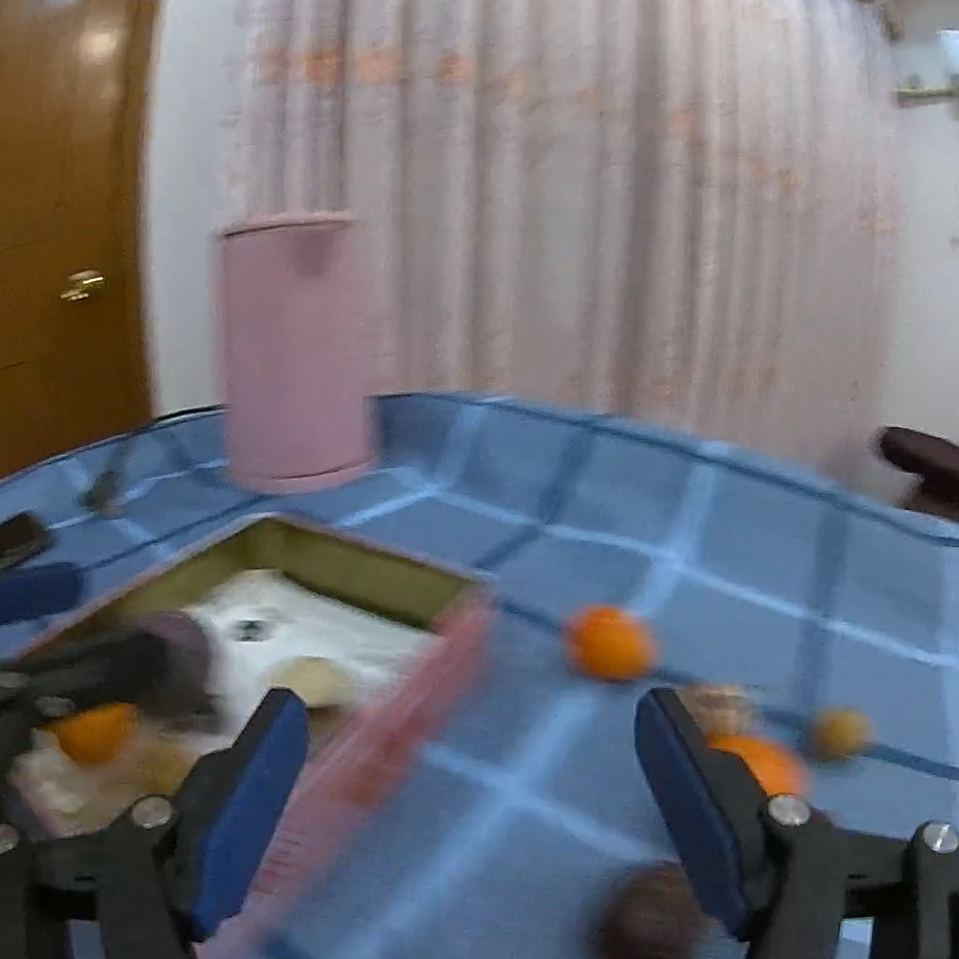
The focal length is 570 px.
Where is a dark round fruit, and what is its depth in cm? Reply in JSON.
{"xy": [652, 924], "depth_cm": 13.5}
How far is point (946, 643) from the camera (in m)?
0.27
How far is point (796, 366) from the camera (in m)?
1.72
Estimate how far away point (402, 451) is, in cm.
51.8
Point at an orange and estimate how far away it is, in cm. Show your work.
Position in the image: (611, 643)
Opposite edges: (566, 643), (655, 643)
Span in pixels = 655 - 566 = 89 px
Real span ~ 4.3 cm
Distance = focal length * real span / span in pixels = 570 * 4.3 / 89 = 27.5 cm
